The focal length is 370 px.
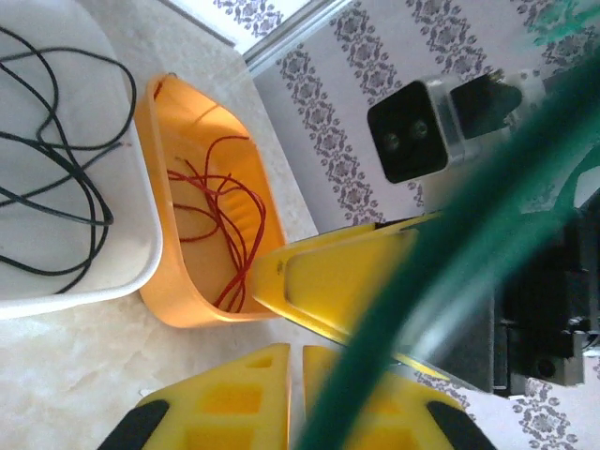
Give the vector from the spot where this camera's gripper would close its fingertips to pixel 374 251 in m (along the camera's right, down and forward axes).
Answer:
(0.022, -0.028, 0.010)

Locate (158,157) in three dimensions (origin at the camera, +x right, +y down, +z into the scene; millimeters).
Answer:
(-106, -55, 288)

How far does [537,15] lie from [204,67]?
0.526m

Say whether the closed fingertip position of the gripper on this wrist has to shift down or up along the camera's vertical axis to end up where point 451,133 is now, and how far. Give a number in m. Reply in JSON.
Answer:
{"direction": "up", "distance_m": 0.074}

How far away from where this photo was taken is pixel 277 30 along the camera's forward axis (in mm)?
734

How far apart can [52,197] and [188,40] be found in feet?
1.305

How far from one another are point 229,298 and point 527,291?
0.303 metres

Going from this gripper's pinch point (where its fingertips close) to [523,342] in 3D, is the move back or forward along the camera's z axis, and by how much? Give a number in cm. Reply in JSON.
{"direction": "forward", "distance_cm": 3.3}

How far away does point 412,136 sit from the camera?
0.553 ft

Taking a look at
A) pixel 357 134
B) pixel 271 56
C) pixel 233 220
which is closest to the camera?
pixel 233 220

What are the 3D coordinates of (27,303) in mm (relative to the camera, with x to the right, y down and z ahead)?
(-123, 35, 168)

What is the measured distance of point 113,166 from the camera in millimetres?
272

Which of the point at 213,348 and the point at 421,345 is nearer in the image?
the point at 421,345

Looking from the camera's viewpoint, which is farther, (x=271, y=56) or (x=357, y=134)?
(x=271, y=56)

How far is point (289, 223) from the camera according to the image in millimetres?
589

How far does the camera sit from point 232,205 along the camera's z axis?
0.444 m

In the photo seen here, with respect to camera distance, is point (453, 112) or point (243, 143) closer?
point (453, 112)

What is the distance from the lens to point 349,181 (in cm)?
71.7

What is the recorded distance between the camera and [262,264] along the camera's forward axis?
14.4 centimetres

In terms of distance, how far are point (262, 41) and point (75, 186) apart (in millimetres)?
589

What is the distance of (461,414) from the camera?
0.198ft

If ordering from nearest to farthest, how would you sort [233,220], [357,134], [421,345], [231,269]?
[421,345] < [231,269] < [233,220] < [357,134]

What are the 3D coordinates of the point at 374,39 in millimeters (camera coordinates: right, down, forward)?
(150, -351, 683)

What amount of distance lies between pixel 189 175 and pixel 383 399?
384mm

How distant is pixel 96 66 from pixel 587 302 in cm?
34.4

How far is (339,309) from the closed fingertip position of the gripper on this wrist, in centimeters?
2.1

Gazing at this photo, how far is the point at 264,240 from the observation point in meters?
0.415
